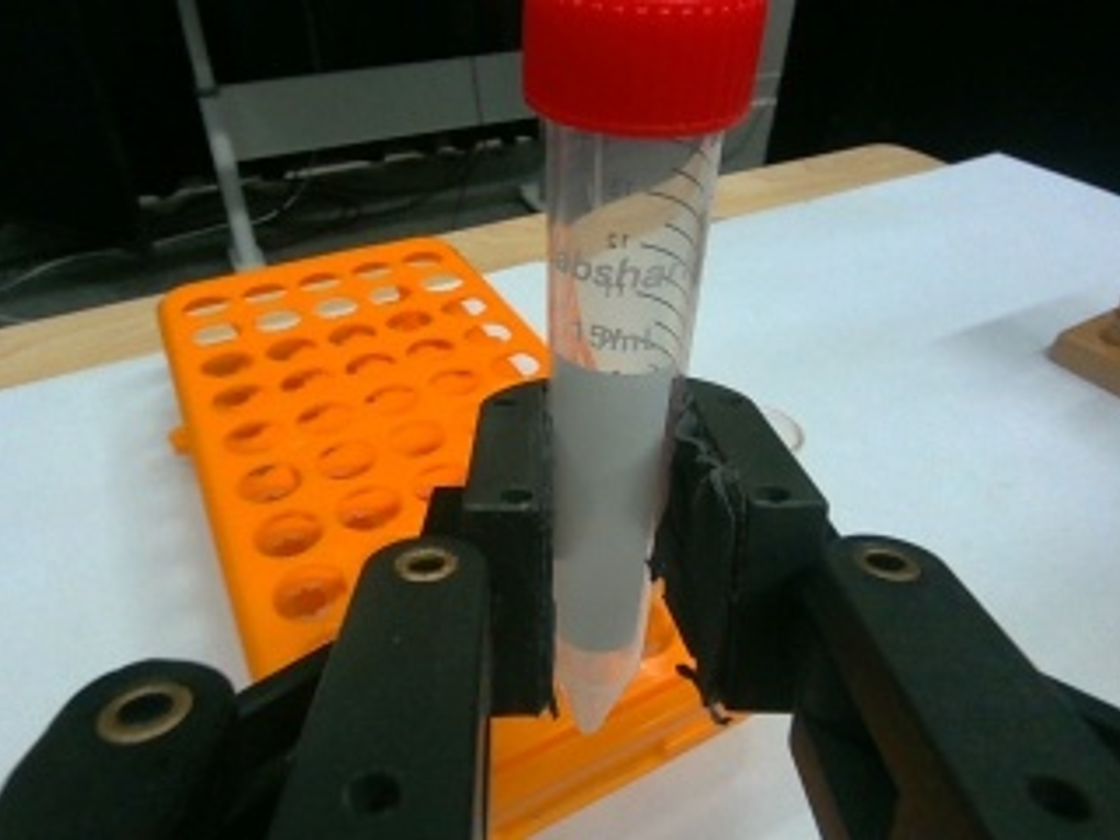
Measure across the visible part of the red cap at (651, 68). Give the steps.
Actual size: about 1.8 cm
Edges: (526, 68), (754, 68)
Apparent size = 754 - 526 = 228 px
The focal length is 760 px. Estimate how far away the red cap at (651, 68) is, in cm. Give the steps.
Distance = focal length * actual size / apparent size = 760 * 1.8 / 228 = 6.0 cm
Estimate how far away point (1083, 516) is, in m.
0.282
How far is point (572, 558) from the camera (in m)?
0.097
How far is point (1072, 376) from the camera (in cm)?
35.3
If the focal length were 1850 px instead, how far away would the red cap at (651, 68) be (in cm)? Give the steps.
Distance = focal length * actual size / apparent size = 1850 * 1.8 / 228 = 14.6 cm
